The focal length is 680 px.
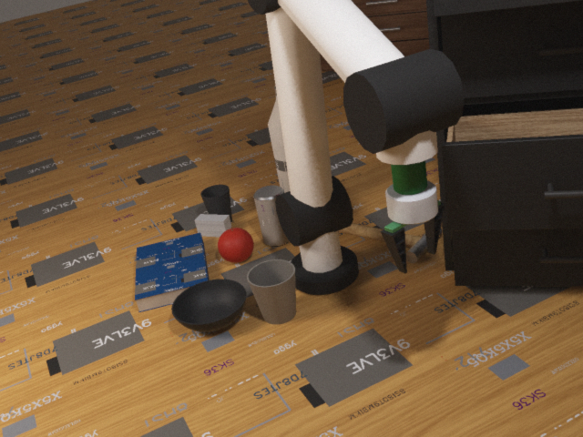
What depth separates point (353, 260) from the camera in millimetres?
1319

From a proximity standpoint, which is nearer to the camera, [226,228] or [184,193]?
[226,228]

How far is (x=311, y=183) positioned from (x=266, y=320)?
0.880ft

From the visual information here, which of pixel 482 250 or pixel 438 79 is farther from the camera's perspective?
pixel 482 250

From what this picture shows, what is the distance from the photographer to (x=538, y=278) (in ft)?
3.858

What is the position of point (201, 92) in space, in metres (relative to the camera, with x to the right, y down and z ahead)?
(-0.346, -0.486, 2.611)

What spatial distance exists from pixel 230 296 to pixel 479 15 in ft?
2.208

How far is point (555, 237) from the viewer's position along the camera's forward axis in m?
1.130

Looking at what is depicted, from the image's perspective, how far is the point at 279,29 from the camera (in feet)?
3.442

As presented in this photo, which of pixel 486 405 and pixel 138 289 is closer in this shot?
pixel 486 405

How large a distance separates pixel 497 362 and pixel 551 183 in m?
0.290

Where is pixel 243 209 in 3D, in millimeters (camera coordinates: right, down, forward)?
(-118, -21, 1671)

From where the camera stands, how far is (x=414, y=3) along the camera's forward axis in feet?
7.669

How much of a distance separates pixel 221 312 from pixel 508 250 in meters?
0.538

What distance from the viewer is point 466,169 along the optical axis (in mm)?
1017

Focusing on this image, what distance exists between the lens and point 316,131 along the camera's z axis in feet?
3.774

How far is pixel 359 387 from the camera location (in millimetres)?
1062

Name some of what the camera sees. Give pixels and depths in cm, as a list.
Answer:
- can [270,216]: 144.6 cm
- block [212,224]: 155.7 cm
- cup [277,296]: 119.8 cm
- book [168,270]: 141.2 cm
